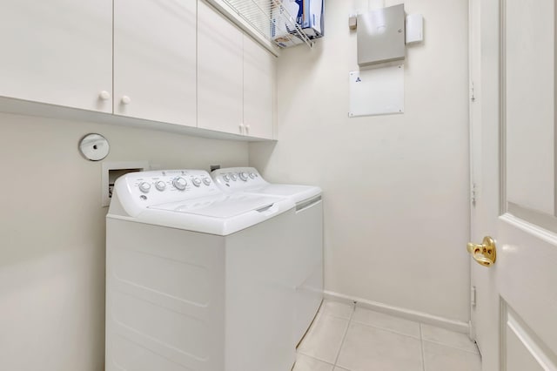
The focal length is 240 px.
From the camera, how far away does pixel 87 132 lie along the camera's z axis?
44.3 inches

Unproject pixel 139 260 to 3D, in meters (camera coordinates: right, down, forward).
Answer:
(-0.58, 0.31, 1.00)

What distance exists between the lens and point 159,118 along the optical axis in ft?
3.59

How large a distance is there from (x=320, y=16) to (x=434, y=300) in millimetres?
2263

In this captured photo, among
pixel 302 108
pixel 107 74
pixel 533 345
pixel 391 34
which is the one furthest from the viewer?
pixel 302 108

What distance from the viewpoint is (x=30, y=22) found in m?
0.71

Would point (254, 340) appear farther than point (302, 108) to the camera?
No

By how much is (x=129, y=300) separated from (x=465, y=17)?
2.50 m

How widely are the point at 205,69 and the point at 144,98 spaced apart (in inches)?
17.6

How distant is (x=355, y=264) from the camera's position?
6.33ft

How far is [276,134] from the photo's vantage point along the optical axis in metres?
2.15

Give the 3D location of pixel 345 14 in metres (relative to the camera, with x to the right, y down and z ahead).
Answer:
(0.53, -1.34, 1.88)

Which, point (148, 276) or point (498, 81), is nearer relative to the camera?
point (498, 81)

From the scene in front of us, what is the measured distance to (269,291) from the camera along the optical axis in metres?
1.08

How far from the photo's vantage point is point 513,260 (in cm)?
53

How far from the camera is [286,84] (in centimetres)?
211

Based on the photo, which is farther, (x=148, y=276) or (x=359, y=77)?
(x=359, y=77)

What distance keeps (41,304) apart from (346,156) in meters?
1.93

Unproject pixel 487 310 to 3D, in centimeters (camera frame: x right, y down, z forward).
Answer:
(61, 36, 70)

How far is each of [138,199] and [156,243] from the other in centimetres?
24

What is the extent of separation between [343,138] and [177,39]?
131 cm

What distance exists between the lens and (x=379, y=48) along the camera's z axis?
1.72 meters

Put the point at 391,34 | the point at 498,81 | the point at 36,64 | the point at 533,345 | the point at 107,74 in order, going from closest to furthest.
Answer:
1. the point at 533,345
2. the point at 498,81
3. the point at 36,64
4. the point at 107,74
5. the point at 391,34
